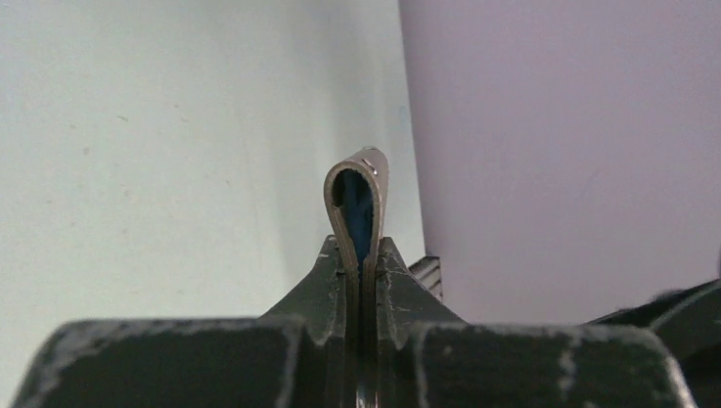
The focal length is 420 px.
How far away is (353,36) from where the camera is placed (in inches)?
24.41

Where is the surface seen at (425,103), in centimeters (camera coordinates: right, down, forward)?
(12.7, -19.8, 82.0)

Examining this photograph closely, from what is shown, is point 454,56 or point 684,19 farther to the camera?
point 454,56

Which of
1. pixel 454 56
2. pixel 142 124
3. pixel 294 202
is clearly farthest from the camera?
pixel 454 56

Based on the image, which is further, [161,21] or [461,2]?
[461,2]

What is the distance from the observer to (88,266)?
0.954 feet

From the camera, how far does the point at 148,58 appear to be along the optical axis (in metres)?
0.34

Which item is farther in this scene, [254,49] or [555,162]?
[555,162]

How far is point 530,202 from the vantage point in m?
0.75

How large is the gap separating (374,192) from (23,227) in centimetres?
26.0

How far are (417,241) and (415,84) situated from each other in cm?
30.7

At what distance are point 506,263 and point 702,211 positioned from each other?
315mm

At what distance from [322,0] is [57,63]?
36.0 cm

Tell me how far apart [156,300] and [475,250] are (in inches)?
24.34

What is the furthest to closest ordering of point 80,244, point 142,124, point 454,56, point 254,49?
point 454,56
point 254,49
point 142,124
point 80,244

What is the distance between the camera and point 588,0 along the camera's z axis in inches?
26.05

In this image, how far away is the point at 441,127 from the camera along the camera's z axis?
2.664ft

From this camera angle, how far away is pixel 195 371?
0.03 metres

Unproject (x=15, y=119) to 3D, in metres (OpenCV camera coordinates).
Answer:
(-0.211, -0.052, 0.258)

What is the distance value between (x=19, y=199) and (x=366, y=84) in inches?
18.83

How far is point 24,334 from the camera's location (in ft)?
0.85

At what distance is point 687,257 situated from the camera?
648 millimetres

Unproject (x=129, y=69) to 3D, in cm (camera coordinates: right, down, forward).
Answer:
(-17.6, -10.3, 32.1)
